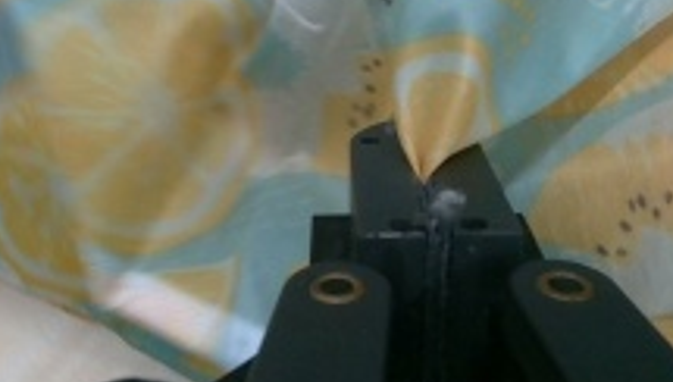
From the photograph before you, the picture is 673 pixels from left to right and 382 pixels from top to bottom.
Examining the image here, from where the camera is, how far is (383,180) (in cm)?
9.6

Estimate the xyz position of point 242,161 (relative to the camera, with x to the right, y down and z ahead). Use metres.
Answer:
(-0.024, -0.008, 0.177)

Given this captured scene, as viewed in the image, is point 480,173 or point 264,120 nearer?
point 480,173

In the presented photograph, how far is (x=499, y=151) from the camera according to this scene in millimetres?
141

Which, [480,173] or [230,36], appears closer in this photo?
[480,173]

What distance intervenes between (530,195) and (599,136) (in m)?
0.022

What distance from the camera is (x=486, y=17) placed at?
10.1 cm

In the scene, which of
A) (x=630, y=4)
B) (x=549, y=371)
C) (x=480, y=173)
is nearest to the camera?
(x=549, y=371)

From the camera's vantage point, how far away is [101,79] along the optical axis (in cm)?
17.2

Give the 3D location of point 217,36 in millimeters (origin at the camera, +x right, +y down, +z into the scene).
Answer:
(-31, -40, 174)

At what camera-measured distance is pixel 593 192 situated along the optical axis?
14.8 cm

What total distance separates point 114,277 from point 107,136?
0.035 m

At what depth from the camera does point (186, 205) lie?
175mm

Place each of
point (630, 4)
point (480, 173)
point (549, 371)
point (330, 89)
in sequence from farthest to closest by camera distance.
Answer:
1. point (330, 89)
2. point (630, 4)
3. point (480, 173)
4. point (549, 371)

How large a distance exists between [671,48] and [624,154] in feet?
0.100

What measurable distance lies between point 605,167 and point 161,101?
0.108 metres

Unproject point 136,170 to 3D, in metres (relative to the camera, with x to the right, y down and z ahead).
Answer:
(-0.050, -0.005, 0.172)

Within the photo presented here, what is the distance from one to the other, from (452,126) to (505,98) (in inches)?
0.75

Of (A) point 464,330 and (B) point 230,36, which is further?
(B) point 230,36

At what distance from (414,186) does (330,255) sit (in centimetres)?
1.5

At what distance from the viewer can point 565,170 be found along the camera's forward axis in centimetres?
15.0

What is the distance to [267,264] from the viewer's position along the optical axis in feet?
0.547

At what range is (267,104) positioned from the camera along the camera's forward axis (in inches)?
6.97
